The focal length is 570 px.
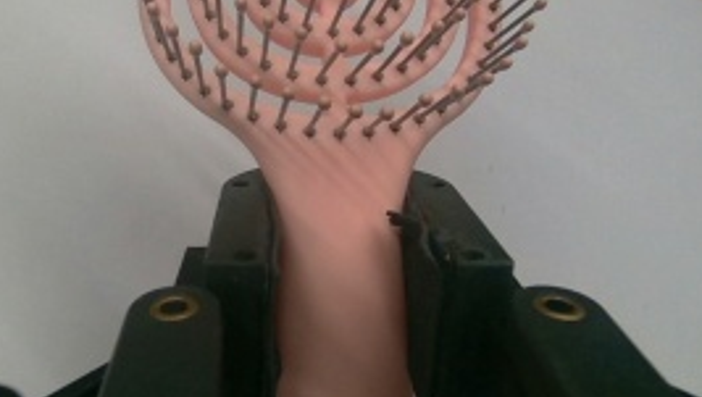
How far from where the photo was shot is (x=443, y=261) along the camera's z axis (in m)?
0.08

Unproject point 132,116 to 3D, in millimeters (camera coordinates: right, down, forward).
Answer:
(-74, -28, 186)

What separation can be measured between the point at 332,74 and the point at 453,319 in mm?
42

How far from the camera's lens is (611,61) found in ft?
0.93

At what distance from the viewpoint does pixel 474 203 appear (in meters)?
0.21

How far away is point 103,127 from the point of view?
181 mm

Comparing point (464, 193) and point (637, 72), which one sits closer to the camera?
point (464, 193)

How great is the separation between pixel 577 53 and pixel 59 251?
24.1cm

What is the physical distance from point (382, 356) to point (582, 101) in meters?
0.21

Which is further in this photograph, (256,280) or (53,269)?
(53,269)

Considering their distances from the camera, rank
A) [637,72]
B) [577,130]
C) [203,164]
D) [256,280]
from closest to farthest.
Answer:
[256,280]
[203,164]
[577,130]
[637,72]

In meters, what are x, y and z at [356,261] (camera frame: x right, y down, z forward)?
(0.000, 0.010, 0.089)

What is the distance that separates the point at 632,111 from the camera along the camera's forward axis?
265 millimetres

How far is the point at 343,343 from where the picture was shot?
8.6 cm

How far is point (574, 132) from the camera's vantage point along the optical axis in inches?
9.68

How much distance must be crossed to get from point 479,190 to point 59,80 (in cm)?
15.3

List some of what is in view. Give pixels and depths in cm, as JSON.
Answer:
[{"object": "pink handle", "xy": [340, 298], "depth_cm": 8.7}]

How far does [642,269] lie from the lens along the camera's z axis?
0.21 meters
